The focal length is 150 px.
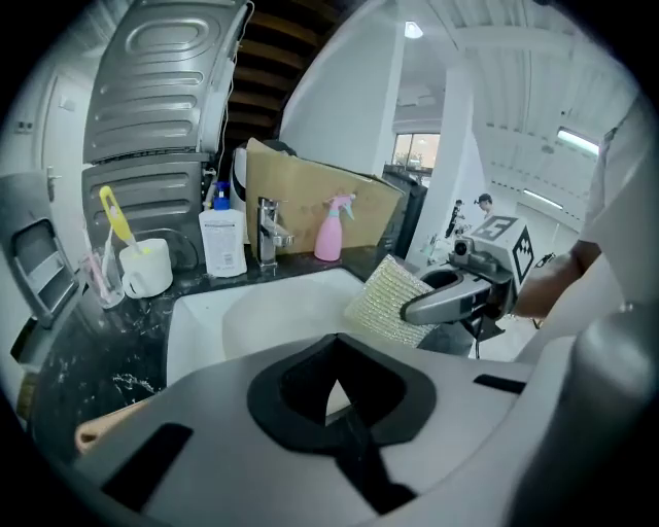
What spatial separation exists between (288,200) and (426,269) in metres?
0.367

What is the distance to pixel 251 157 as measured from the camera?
1.666 ft

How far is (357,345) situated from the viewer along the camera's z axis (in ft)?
0.295

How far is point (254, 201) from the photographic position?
1.719 ft

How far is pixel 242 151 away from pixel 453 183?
1.813 m

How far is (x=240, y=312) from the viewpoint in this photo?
26.3 cm

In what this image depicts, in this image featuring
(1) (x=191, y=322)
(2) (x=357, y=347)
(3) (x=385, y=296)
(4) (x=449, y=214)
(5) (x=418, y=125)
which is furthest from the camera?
(5) (x=418, y=125)

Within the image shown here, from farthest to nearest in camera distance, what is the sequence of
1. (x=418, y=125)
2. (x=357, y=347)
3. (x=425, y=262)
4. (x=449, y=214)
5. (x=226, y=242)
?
(x=418, y=125) → (x=449, y=214) → (x=425, y=262) → (x=226, y=242) → (x=357, y=347)

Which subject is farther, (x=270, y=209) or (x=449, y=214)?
(x=449, y=214)

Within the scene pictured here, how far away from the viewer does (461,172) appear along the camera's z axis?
3.570 ft

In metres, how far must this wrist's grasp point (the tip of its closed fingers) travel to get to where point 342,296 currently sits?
0.273

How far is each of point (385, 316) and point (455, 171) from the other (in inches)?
64.23

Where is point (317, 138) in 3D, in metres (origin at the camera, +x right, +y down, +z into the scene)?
(-0.121, -1.045, 1.140)

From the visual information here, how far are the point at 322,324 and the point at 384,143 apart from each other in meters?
0.987

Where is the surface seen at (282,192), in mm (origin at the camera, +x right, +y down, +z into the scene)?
(-132, -180, 390)

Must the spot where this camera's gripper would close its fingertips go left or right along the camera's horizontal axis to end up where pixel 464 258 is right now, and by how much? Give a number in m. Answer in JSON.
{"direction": "right", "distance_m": 0.171}

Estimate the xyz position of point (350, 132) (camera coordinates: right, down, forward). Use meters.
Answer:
(0.125, -0.846, 0.859)

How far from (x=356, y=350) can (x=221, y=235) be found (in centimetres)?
32.1

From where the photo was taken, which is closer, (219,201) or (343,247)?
(219,201)

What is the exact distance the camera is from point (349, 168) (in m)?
0.920

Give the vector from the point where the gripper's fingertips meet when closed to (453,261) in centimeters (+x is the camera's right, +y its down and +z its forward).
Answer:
(16.7, -5.0, 8.2)

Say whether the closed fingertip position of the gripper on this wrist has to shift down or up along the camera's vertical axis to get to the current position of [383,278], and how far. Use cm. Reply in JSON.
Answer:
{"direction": "up", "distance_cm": 3.4}

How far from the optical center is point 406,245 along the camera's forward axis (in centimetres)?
168.7

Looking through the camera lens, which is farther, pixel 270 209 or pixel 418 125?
pixel 418 125

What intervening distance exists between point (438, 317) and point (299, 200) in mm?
411

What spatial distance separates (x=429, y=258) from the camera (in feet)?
3.105

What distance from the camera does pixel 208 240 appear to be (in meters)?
0.271
